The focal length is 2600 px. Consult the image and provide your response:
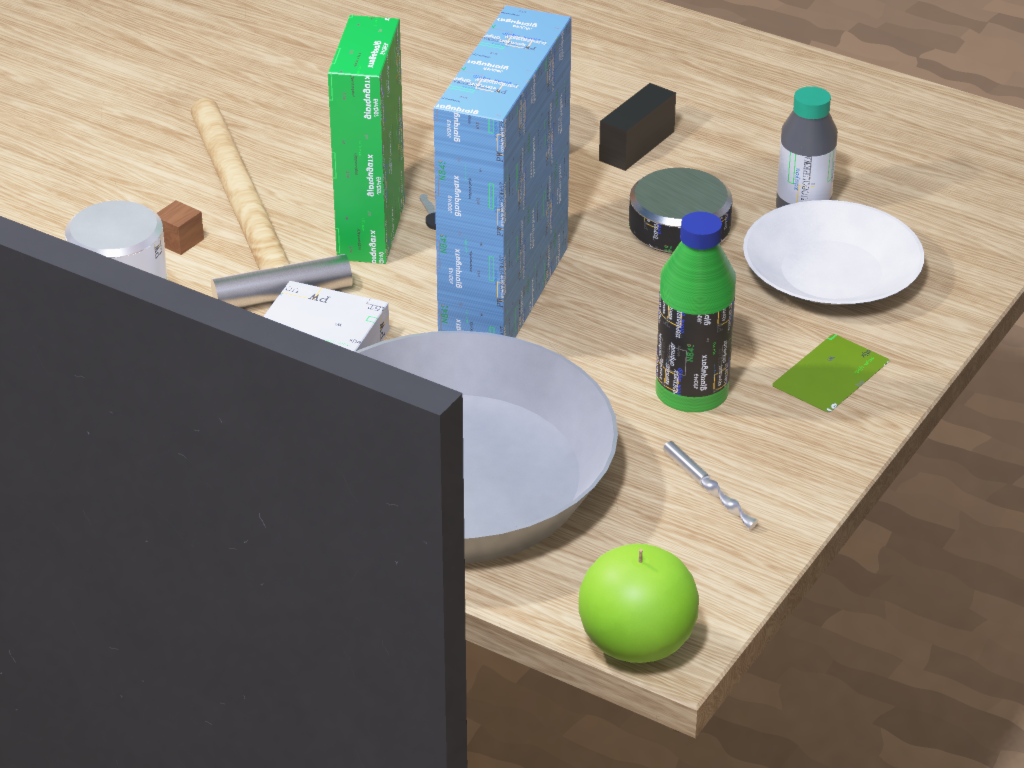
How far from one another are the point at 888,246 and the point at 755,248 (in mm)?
111

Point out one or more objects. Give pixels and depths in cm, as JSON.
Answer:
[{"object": "can", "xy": [672, 201], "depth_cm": 214.3}, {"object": "box", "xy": [503, 173], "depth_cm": 192.6}]

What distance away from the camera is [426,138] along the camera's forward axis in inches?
89.87

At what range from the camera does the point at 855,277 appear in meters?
2.113

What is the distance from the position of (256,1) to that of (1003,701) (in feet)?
3.381

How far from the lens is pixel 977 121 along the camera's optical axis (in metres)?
2.306

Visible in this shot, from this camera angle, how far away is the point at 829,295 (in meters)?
2.093

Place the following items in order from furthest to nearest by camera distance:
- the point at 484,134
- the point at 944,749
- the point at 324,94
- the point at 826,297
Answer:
the point at 944,749 → the point at 324,94 → the point at 826,297 → the point at 484,134

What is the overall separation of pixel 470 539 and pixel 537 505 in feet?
0.333

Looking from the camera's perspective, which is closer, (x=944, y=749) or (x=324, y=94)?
(x=324, y=94)

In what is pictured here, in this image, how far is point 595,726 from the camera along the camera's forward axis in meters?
2.631

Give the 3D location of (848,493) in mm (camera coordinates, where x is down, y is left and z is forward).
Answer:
(80, -246, 1906)

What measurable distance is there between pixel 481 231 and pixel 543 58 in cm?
13.9

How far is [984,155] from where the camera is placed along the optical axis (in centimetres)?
226.3

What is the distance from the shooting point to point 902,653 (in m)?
2.715

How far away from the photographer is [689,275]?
1.912m

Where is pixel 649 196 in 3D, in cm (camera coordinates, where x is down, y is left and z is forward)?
(-15.5, -11.3, 214.9)

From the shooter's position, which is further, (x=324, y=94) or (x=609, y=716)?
(x=609, y=716)
